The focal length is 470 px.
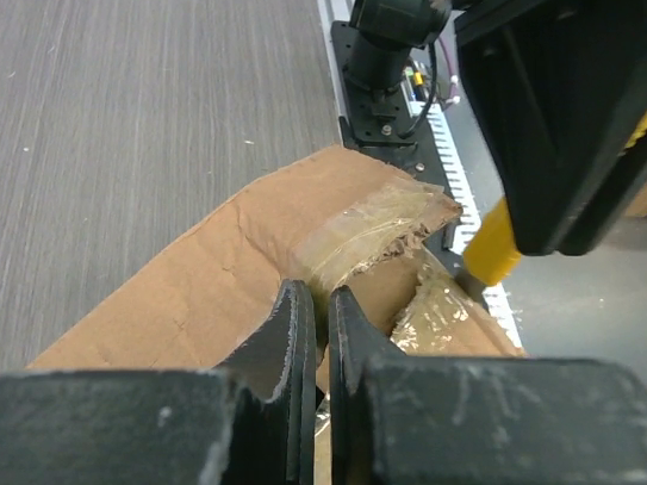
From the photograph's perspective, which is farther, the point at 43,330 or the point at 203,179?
the point at 203,179

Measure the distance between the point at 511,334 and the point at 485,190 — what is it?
0.162m

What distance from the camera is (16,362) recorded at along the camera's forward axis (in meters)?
0.320

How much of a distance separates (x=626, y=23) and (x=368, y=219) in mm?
85

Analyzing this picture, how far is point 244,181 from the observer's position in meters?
0.436

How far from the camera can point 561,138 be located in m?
0.142

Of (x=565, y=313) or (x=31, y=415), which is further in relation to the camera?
(x=565, y=313)

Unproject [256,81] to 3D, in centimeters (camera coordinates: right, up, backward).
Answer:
(-7.3, 17.6, -50.8)

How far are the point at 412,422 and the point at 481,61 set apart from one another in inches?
6.02

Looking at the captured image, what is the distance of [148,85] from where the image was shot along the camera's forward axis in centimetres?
47.4

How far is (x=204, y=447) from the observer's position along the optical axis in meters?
0.031

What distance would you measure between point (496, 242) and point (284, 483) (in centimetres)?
15.2

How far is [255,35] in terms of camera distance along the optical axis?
54.9 cm

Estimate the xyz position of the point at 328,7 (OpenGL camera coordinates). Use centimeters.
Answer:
(0.6, 30.9, -60.7)

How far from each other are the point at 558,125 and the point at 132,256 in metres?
0.328

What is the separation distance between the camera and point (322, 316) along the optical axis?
0.425ft

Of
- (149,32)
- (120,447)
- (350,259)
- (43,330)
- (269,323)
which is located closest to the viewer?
(120,447)

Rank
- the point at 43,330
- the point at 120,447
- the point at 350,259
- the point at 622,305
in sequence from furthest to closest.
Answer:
1. the point at 622,305
2. the point at 43,330
3. the point at 350,259
4. the point at 120,447

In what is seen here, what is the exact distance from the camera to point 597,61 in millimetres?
126

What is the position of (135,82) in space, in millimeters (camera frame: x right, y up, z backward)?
(-191, 162, -471)

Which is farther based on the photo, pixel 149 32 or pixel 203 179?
pixel 149 32

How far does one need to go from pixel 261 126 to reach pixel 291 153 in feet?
0.142

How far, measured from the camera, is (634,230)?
1.651ft
